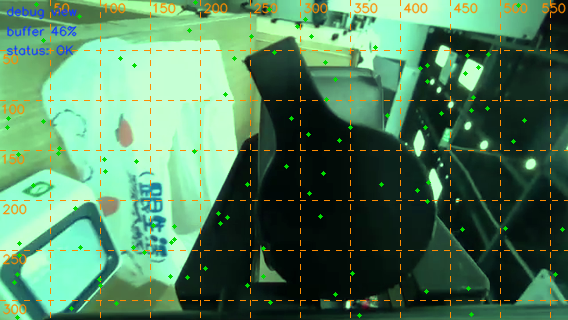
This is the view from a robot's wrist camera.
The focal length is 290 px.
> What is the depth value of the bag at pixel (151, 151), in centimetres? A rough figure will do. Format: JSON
{"value_cm": 27}
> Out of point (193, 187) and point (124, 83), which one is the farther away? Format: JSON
{"value": "point (193, 187)"}
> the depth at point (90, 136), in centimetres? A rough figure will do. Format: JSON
{"value_cm": 27}
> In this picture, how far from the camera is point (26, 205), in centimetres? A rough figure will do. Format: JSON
{"value_cm": 23}
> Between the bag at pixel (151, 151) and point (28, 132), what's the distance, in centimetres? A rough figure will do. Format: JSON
{"value_cm": 10}
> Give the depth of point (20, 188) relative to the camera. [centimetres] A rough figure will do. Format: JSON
{"value_cm": 24}
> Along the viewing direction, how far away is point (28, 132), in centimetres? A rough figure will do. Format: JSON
{"value_cm": 25}
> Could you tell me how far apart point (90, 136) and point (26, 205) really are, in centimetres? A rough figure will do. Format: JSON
{"value_cm": 8}
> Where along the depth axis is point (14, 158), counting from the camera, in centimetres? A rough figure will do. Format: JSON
{"value_cm": 25}
